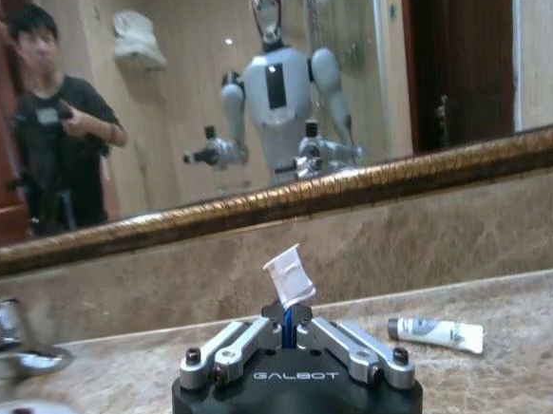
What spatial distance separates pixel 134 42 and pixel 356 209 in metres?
2.367

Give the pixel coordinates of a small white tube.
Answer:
(291,275)

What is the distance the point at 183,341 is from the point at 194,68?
2299 millimetres

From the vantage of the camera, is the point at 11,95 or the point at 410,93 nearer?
the point at 410,93

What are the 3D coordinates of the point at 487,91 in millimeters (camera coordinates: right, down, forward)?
(725, -297, 1075)

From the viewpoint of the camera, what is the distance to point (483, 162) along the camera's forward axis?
495mm

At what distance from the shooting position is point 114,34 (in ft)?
7.501

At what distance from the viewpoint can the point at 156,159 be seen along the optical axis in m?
2.497

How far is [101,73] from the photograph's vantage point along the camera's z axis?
2.082 metres

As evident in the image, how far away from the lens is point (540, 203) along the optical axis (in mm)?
495

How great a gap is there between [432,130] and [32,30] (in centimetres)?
184.8

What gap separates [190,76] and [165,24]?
385 millimetres

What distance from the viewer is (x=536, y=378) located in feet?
1.126

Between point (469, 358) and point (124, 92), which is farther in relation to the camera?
point (124, 92)

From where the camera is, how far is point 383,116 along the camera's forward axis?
169.6 cm

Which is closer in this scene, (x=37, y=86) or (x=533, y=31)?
(x=533, y=31)

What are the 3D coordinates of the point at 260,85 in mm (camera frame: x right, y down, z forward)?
(-67, -383, 1310)

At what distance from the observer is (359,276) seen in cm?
54.0
